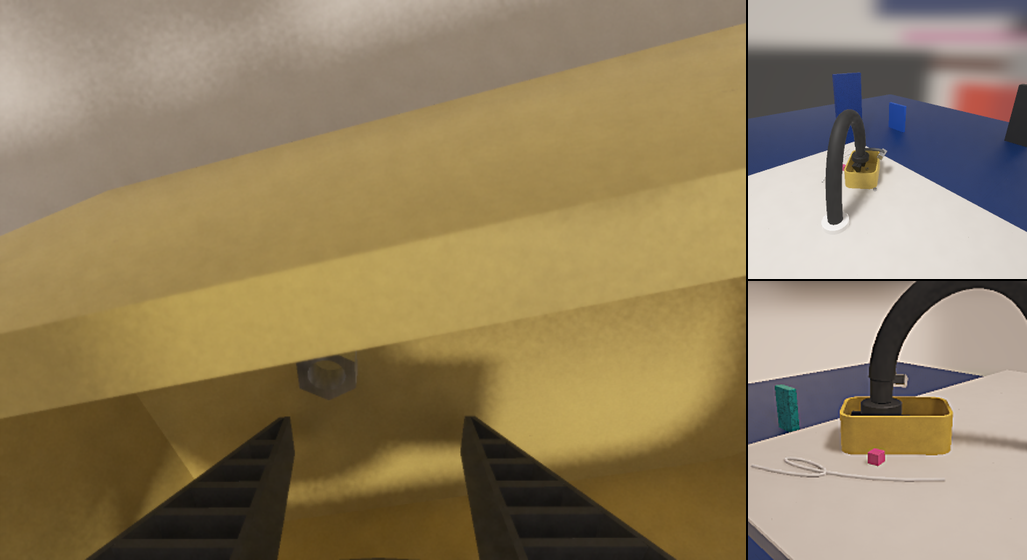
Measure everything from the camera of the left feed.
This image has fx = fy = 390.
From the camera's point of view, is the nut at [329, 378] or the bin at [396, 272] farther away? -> the nut
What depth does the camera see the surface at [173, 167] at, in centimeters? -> about 9.5 cm
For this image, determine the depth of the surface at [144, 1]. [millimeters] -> about 80 mm
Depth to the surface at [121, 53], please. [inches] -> about 3.3 in
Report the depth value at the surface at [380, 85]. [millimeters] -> about 86 mm
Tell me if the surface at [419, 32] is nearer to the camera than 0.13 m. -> yes
